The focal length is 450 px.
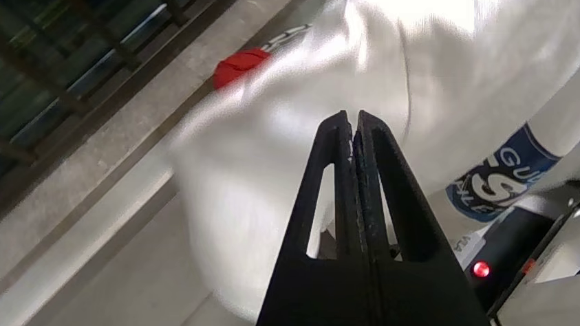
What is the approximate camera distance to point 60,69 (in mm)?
852

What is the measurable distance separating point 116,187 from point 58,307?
1.203 ft

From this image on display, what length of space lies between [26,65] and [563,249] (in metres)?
0.849

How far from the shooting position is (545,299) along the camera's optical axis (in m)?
0.418

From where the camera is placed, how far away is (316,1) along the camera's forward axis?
101.2 cm

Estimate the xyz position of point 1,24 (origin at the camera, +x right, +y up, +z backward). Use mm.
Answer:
(-459, 222, -728)

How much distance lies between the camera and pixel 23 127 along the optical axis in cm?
87.0

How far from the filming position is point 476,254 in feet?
2.464

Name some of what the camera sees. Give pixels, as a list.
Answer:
- garment (455, 29)

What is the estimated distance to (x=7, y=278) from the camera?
877 millimetres

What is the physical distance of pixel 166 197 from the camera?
3.707 ft

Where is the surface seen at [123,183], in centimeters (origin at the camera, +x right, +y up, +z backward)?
(-35.3, -4.2, -97.8)

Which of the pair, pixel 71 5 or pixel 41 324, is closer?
pixel 71 5

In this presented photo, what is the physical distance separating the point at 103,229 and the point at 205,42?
0.485 meters

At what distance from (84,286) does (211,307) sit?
326 millimetres

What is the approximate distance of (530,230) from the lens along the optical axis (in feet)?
2.474

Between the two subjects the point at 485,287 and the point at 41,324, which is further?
the point at 41,324
